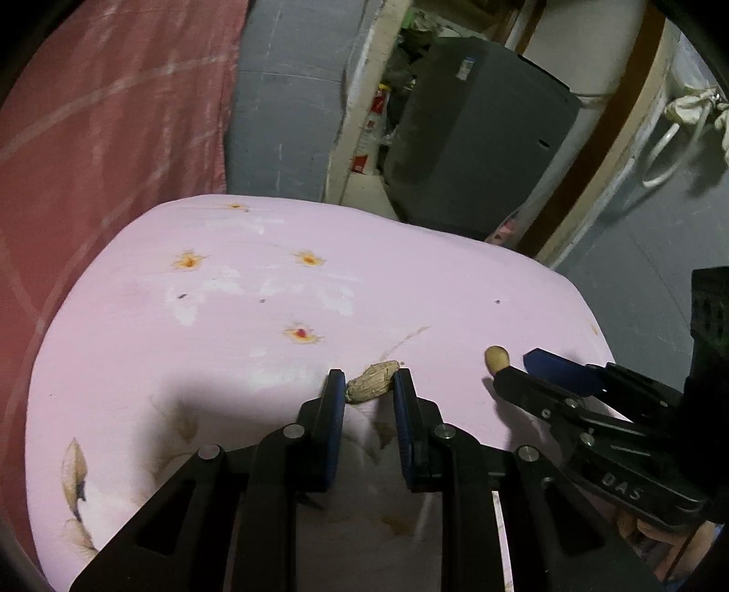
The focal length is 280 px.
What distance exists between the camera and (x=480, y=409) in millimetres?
130

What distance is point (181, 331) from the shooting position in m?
0.10

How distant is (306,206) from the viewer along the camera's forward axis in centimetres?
19.1

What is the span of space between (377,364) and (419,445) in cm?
5.3

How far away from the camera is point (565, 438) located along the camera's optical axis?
88 mm

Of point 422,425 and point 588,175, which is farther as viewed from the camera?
point 588,175

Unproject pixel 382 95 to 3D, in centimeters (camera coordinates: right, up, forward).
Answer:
(7.8, 104.0, 107.9)

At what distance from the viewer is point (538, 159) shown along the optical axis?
83.4cm

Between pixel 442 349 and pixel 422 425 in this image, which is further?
pixel 442 349

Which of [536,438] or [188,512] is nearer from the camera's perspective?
[188,512]

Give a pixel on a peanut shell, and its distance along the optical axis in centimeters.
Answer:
[372, 388], 11.4 centimeters

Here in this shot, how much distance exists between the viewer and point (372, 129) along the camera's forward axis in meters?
1.19

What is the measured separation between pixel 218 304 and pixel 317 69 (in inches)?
17.94

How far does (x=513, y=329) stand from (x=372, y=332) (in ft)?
0.35

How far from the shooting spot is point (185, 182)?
26.4 centimetres

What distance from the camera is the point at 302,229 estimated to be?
0.559 feet

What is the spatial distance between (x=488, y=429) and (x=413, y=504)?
57 mm

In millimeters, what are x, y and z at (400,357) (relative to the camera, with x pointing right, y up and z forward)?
(17, -25, 137)
